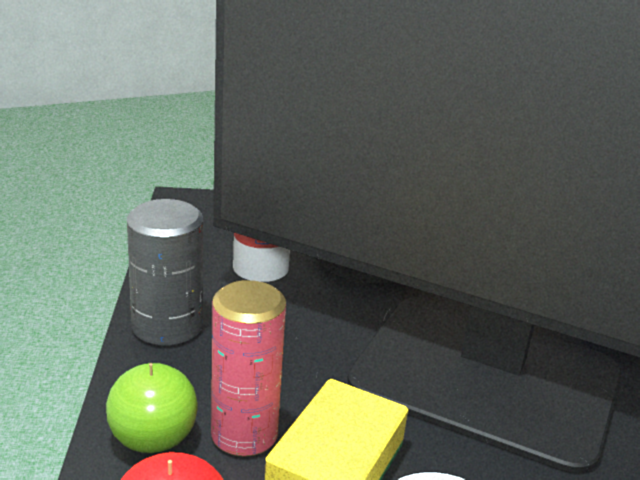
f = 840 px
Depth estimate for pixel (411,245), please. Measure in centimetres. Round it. approx. 73 cm
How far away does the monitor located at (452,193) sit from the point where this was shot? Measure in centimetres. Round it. approx. 69 cm
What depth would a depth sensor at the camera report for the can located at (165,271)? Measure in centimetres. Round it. approx. 72 cm
